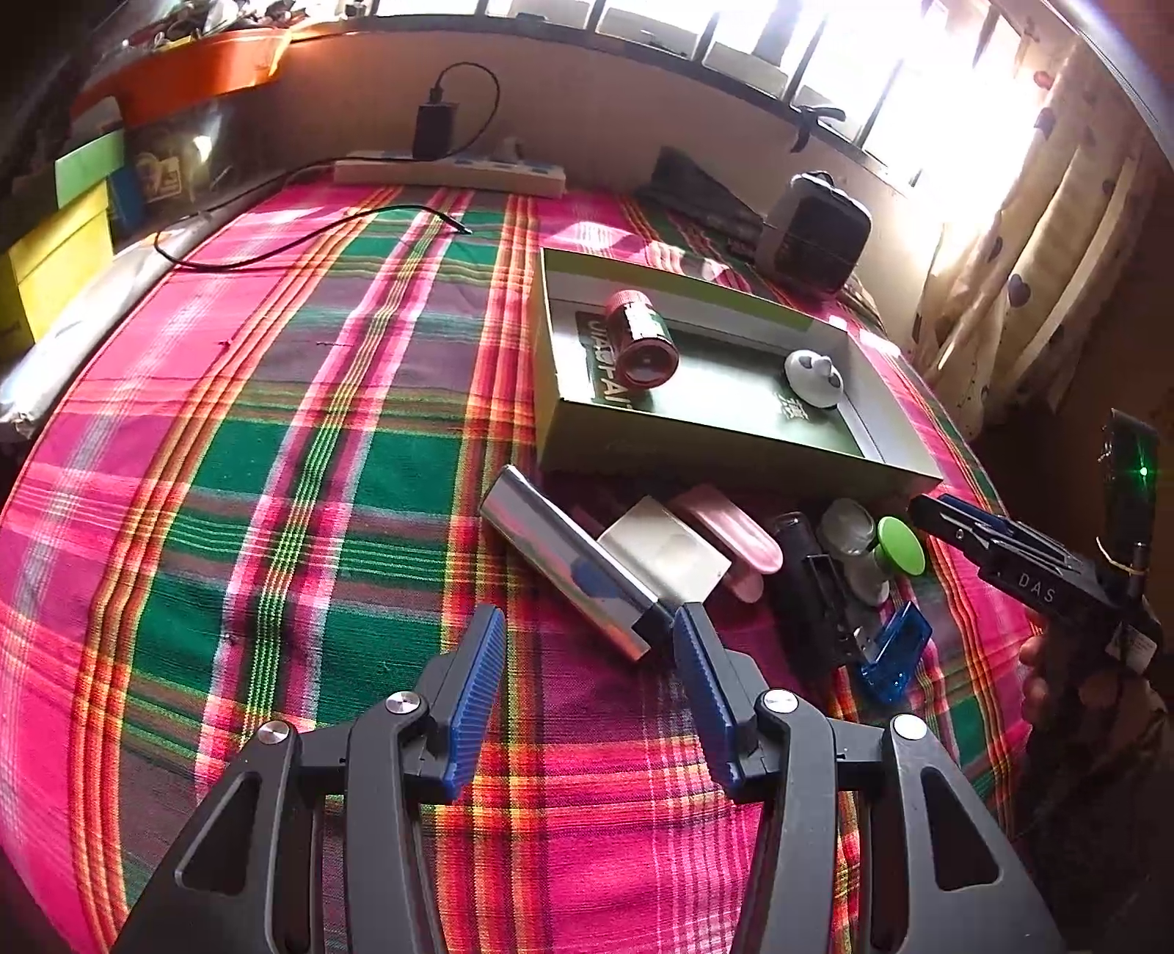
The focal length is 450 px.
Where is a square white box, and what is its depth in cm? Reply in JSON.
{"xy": [665, 555], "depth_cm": 14.7}
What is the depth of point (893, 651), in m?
0.157
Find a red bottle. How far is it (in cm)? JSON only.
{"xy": [643, 338], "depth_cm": 20.2}
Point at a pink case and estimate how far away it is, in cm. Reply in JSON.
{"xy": [734, 540], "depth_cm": 15.5}
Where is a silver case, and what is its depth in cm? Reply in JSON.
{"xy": [566, 566], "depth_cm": 14.1}
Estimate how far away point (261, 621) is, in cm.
11.3
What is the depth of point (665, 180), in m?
0.483
